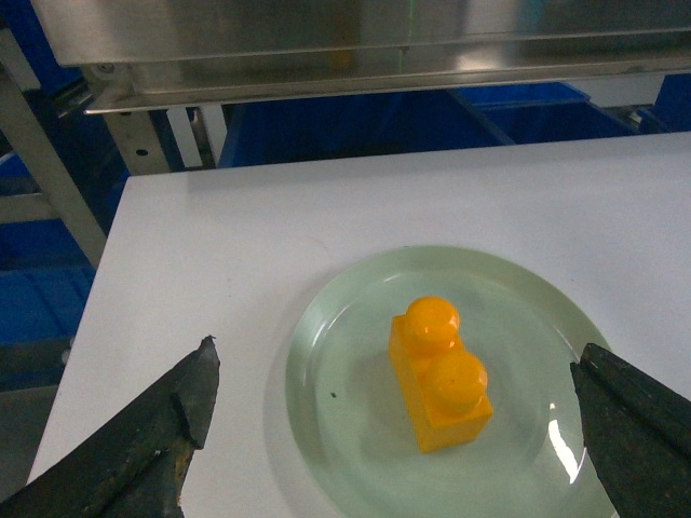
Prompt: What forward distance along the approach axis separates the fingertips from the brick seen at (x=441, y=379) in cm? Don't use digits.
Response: six centimetres

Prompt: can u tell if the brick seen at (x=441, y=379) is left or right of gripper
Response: right

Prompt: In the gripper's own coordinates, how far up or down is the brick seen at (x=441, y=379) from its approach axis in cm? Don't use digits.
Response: down: seven centimetres

